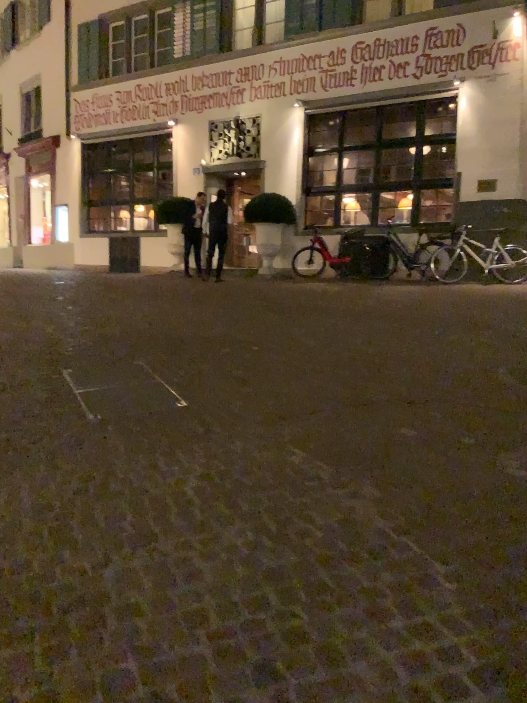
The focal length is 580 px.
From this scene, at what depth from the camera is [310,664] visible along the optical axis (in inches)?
68.2

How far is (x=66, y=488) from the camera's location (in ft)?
9.14

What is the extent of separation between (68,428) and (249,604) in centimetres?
196

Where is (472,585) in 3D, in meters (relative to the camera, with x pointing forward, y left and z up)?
(2.10, -0.75, -0.87)

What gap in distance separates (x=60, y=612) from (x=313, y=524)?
1.05 m

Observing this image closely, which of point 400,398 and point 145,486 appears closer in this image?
point 145,486

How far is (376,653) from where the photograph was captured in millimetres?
1776

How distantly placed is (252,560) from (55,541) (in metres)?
0.80

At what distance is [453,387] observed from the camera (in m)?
4.33

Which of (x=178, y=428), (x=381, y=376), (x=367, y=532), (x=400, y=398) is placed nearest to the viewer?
(x=367, y=532)

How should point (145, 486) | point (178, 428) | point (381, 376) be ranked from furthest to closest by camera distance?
point (381, 376) → point (178, 428) → point (145, 486)

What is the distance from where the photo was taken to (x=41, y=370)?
15.5 ft

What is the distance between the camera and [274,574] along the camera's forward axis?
2.16m

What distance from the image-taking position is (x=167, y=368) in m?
4.88

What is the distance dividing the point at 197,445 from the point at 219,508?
0.74 m

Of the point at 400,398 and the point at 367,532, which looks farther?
the point at 400,398

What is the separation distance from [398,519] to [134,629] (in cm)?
121

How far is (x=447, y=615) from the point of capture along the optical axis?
1941 mm

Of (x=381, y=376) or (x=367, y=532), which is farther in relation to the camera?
(x=381, y=376)

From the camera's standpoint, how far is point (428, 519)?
2.54 m

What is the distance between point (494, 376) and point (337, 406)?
1410 mm

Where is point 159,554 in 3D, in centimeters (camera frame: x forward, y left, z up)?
(227, 40, -82)

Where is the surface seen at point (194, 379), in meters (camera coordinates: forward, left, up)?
(4.59, 0.53, -0.28)
